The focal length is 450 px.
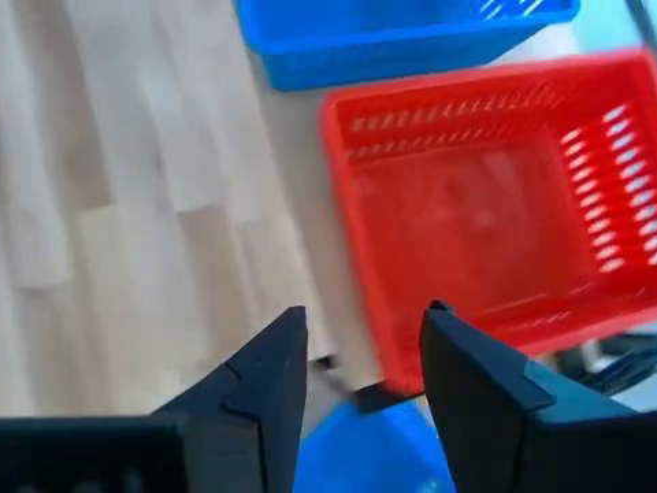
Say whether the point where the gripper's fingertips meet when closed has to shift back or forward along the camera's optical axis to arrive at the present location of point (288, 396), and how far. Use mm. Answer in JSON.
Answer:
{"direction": "back", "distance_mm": 35}

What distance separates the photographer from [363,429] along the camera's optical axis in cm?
35.2

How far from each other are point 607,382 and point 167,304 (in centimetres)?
36.7

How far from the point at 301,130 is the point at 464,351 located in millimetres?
175

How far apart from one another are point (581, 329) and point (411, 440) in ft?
0.69

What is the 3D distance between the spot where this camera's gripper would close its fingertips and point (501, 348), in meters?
0.04

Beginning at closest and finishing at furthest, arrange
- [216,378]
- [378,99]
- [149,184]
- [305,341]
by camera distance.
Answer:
1. [216,378]
2. [305,341]
3. [378,99]
4. [149,184]

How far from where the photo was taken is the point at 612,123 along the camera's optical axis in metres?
0.22

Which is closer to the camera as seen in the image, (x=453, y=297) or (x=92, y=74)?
(x=453, y=297)

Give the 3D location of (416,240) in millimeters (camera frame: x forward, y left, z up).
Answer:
(236, -47, 3)

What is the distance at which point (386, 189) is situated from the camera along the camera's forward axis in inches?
9.36

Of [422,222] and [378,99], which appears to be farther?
[422,222]

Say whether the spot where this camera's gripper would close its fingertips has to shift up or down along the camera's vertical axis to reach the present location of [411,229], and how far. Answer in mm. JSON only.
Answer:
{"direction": "up", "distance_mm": 28}

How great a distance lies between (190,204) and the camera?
0.36 meters

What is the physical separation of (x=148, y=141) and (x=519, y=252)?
29.7cm

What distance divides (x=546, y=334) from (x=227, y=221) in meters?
0.26

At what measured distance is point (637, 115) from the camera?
0.20 metres

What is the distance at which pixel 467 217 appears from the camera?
0.24 metres

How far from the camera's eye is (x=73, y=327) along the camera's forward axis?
0.33 m

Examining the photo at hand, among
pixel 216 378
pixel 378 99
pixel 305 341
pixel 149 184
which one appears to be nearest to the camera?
pixel 216 378

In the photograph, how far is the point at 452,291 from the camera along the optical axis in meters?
0.23

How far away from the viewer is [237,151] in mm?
378

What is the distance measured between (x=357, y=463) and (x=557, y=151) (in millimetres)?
267

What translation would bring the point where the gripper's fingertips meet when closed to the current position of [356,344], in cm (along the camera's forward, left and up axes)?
(10.6, -0.4, -2.9)

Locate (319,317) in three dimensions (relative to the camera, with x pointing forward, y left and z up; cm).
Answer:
(36.4, 0.7, -5.8)

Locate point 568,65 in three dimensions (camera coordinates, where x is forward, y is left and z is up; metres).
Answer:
(0.194, -0.105, 0.079)

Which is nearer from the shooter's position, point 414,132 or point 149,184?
point 414,132
